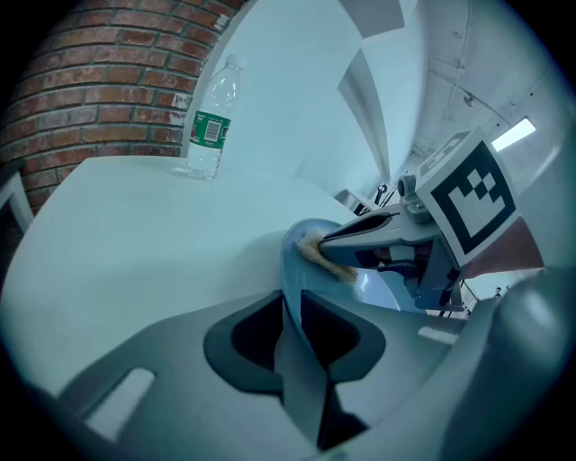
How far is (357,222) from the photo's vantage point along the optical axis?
17.0cm

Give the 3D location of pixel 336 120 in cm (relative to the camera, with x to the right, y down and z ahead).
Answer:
(31.1, -71.7, 74.4)

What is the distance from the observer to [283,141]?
43.1 cm

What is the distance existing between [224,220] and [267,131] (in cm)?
34.7

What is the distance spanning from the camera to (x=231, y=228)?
17.0 centimetres

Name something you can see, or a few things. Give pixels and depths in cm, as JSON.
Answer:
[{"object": "blue plate", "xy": [373, 287], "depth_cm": 18.7}]

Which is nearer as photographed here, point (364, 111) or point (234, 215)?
point (234, 215)

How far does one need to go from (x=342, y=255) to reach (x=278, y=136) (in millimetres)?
433

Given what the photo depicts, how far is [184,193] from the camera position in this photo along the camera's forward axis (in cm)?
17.8

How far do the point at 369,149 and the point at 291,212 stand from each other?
1.710 metres

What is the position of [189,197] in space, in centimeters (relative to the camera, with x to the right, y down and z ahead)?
(-15.0, -4.5, 17.6)

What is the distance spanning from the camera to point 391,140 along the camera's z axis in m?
1.224

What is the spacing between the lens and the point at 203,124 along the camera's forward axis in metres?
0.167

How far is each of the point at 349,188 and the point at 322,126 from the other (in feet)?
3.914

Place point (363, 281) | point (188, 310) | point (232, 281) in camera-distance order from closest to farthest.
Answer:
1. point (188, 310)
2. point (232, 281)
3. point (363, 281)

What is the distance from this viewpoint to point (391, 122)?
3.106 ft

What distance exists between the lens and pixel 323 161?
0.981 meters

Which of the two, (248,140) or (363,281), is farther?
(248,140)
